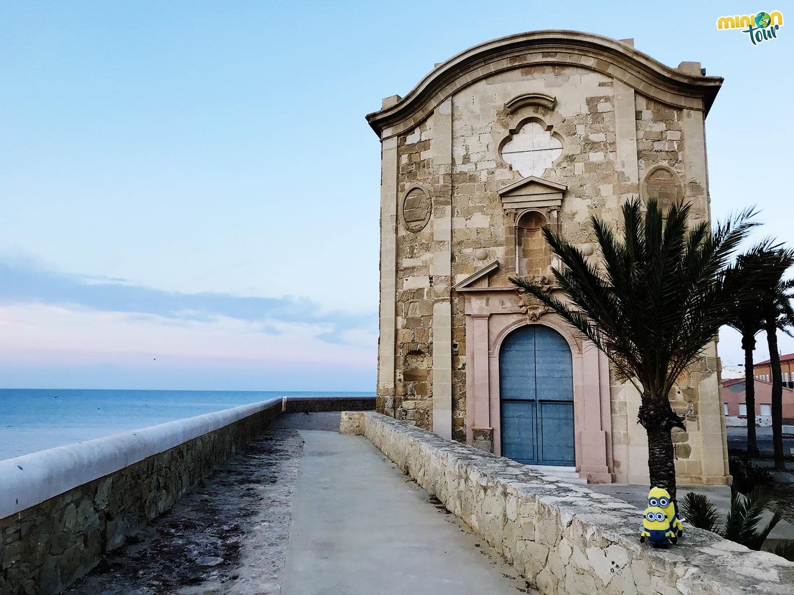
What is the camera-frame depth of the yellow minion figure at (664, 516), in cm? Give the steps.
Opposite edges: (661, 487), (661, 546)
Real size across the line of sight ≈ 27.6 cm
Size in the image = 546 − 487 = 59 px
Focal length ≈ 570 px
Depth = focal length × real size ÷ size in the image = 570 × 27.6 ÷ 59 = 266.6 cm
